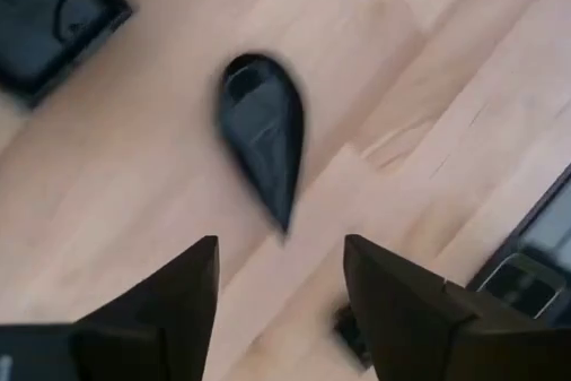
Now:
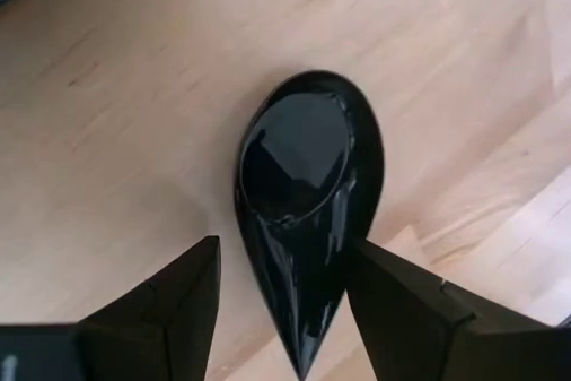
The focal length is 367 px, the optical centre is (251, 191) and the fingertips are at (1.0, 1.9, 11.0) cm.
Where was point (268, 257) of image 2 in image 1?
[244, 164]
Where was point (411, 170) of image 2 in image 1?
[337, 103]
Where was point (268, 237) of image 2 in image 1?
[242, 150]
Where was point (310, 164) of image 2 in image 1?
[257, 107]
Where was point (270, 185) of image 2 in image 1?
[238, 121]
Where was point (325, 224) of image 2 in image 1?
[275, 138]
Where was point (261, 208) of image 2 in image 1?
[235, 134]
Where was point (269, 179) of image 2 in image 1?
[236, 115]
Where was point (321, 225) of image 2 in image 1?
[272, 138]
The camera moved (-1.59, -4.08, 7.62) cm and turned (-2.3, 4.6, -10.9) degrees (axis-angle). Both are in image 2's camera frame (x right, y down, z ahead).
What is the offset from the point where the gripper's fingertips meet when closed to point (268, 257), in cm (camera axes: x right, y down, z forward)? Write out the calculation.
In image 1: (244, 164)
Lens distortion: small
With the camera's turn undone = (244, 164) rotated by (2.3, -4.6, 10.9) degrees = (221, 145)
Disparity in y = 145 - 257 = -112 px
Pixels from centre = 145 - 191 = -46 px
Depth = (focal length * move down - pixels from centre * move ahead) / disparity = (367 * (-4.08) - (-46) * 7.62) / (-112) = (-1497.36 - (-350.52)) / (-112) = -1146.84 / (-112) = 10.2 cm
Right of the camera = (x - centre x) * depth / focal length = (268 - 251) * 10.2 / 367 = 0.5 cm
Down from the camera = (y - centre y) * depth / focal length = (257 - 191) * 10.2 / 367 = 1.8 cm
Offset = (right, down, depth) - fingertips = (0.5, 1.8, 10.2) - (1.0, 1.9, 11.0) = (-0.5, -0.1, -0.8) cm
If I closed now, would that point be between the fingertips? yes
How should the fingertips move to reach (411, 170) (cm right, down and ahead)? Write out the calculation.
In image 1: (337, 103)
Lens distortion: small
With the camera's turn undone = (337, 103) rotated by (2.3, -4.6, 10.9) degrees = (324, 104)
Disparity in x = 324 - 411 = -87 px
Pixels from centre = 324 - 251 = 73 px
Depth = (focal length * move right - pixels from centre * move ahead) / disparity = (367 * (-1.59) - 73 * 7.62) / (-87) = (-583.53 - 556.26) / (-87) = -1139.79 / (-87) = 13.1 cm
Right of the camera = (x - centre x) * depth / focal length = (411 - 251) * 13.1 / 367 = 5.7 cm
Down from the camera = (y - centre y) * depth / focal length = (170 - 191) * 13.1 / 367 = -0.7 cm
Offset = (right, down, depth) - fingertips = (5.7, -0.7, 13.1) - (1.0, 1.9, 11.0) = (4.7, -2.6, 2.1) cm
If I closed now, would that point be between the fingertips? no
